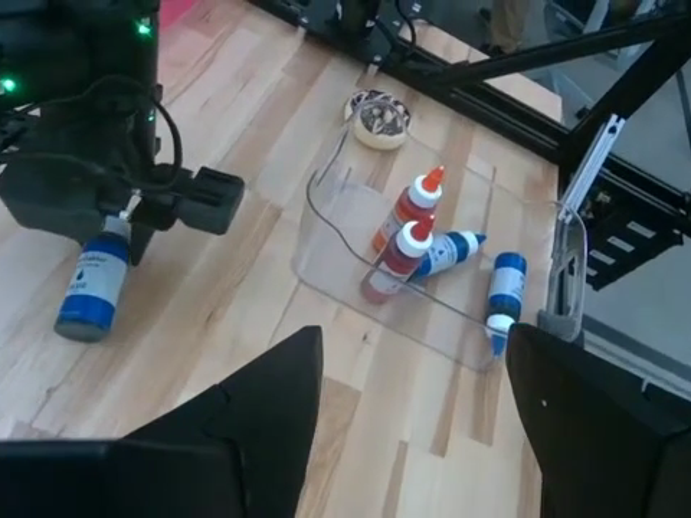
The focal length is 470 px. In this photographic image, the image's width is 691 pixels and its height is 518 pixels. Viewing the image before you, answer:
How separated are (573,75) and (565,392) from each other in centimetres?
304.8

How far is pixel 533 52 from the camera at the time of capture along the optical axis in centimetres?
57.4

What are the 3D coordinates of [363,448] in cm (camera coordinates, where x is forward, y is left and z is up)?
(37.8, -1.5, -15.5)

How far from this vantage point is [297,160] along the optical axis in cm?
52.2

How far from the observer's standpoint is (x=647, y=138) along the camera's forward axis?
269.3cm

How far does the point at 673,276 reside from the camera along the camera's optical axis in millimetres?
2071

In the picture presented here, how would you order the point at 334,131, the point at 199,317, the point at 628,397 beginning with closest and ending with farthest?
1. the point at 628,397
2. the point at 199,317
3. the point at 334,131

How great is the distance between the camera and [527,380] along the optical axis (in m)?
0.09

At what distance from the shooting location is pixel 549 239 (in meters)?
0.59

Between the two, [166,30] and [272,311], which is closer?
[272,311]

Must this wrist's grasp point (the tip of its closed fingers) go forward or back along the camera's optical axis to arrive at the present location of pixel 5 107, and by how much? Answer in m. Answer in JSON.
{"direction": "forward", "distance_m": 0.115}

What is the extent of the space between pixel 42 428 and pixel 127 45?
9.93 inches

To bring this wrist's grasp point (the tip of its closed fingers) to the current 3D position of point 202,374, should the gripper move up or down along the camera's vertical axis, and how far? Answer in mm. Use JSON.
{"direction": "down", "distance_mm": 71}

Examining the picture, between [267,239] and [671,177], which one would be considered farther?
[671,177]

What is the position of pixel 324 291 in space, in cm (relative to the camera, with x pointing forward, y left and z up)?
(44.5, 1.9, -3.1)

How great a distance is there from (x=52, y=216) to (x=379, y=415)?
0.28m

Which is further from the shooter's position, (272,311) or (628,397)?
(272,311)

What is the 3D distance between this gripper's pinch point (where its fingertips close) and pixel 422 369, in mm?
340

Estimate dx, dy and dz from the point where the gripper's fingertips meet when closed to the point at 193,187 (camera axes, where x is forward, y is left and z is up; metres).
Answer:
(0.227, 0.124, 0.070)

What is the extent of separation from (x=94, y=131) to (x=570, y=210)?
1.824ft

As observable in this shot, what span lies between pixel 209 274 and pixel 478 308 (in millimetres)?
275

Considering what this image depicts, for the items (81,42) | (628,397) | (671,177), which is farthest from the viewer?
(671,177)

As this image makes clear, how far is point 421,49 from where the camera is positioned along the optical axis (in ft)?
2.24

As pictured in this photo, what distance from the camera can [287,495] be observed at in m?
0.08

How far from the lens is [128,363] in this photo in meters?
0.36

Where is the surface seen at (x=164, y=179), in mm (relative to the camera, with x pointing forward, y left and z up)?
(331, 124, 55)

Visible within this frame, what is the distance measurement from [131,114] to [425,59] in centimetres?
49.8
